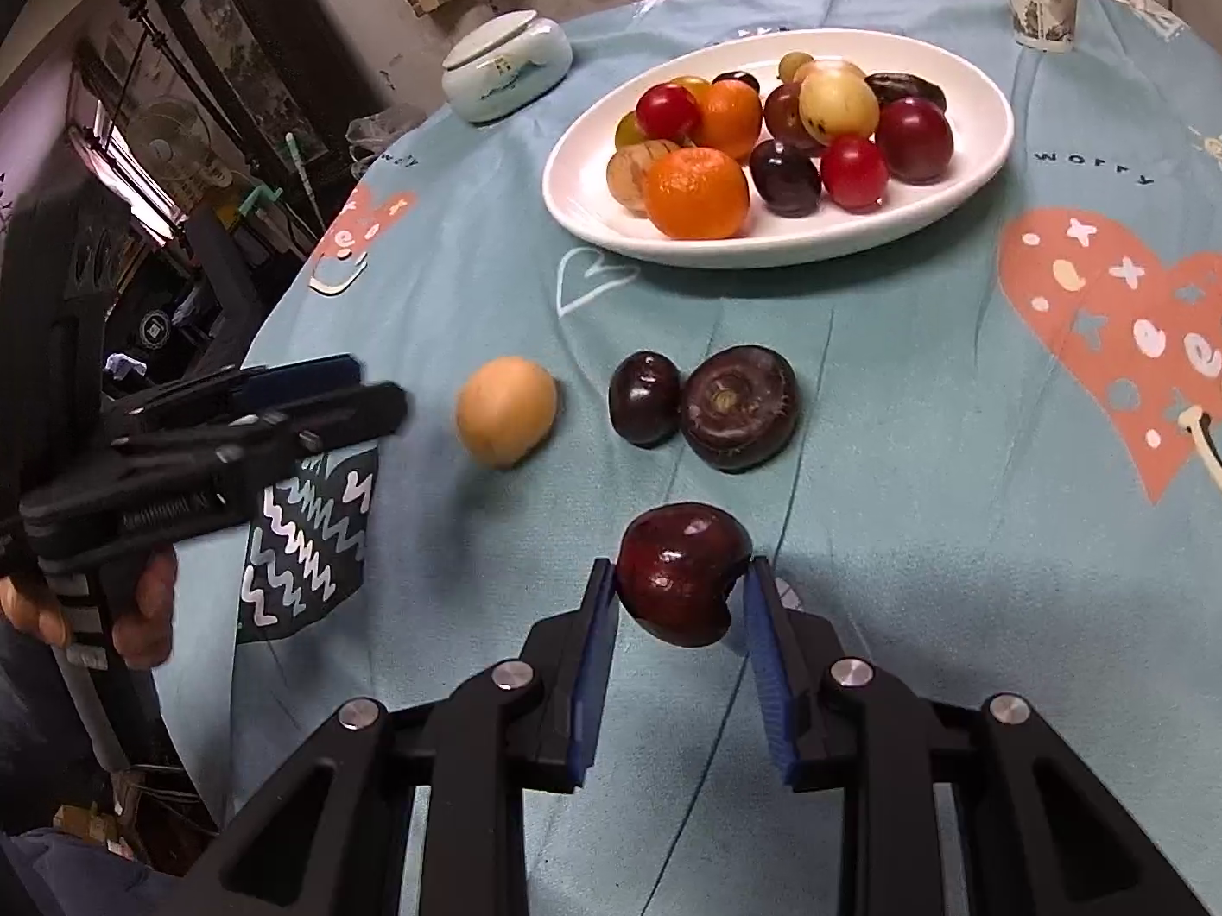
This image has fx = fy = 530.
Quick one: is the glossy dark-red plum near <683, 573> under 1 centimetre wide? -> No
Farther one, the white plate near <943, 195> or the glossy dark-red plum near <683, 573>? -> The white plate
